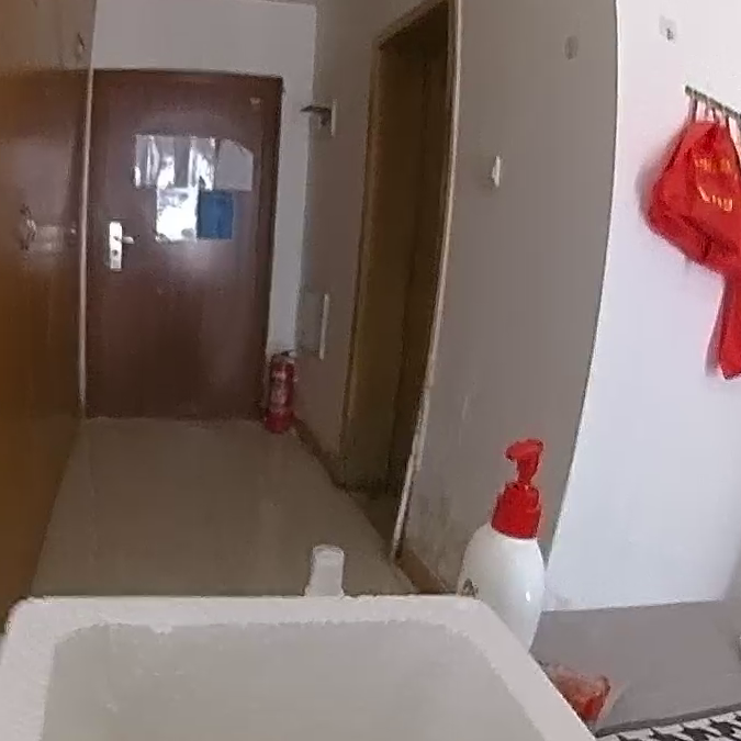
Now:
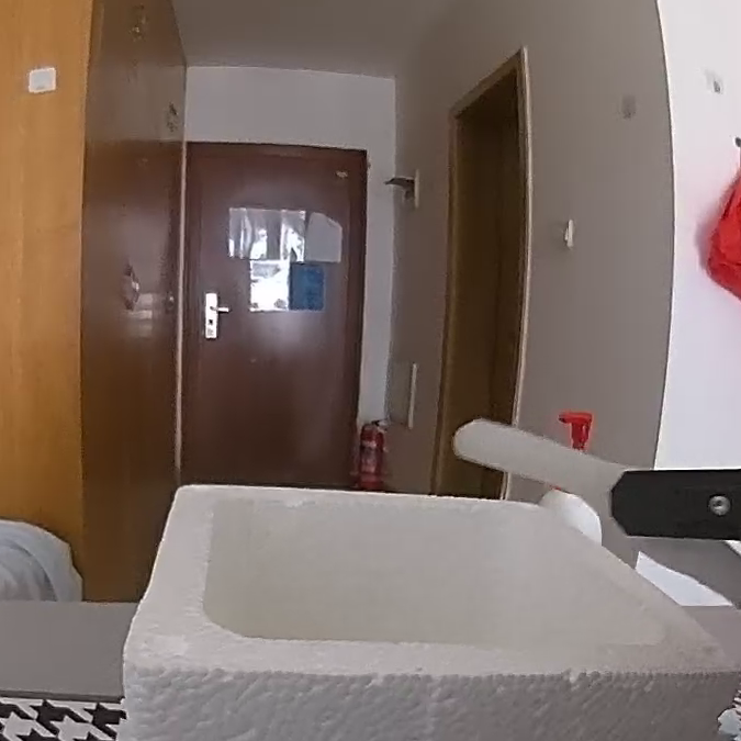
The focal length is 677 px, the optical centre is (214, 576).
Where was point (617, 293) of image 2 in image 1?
[547, 237]
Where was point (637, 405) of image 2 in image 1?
[565, 358]
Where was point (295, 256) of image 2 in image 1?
[204, 184]
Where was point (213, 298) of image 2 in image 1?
[117, 228]
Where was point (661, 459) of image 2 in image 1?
[588, 414]
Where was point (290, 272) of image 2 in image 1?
[198, 201]
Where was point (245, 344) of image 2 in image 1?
[151, 274]
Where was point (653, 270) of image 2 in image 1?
[589, 217]
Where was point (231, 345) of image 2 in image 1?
[136, 276]
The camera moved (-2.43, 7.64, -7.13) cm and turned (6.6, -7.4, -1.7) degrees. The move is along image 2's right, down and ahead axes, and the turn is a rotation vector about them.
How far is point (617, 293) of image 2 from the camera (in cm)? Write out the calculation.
Same point in image 1: (547, 237)
Lens distortion: too large to triangulate
Estimated depth ≈ 134.0 cm
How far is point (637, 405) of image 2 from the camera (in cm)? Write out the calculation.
Same point in image 1: (565, 358)
Lens distortion: too large to triangulate
Estimated depth ≈ 131.2 cm
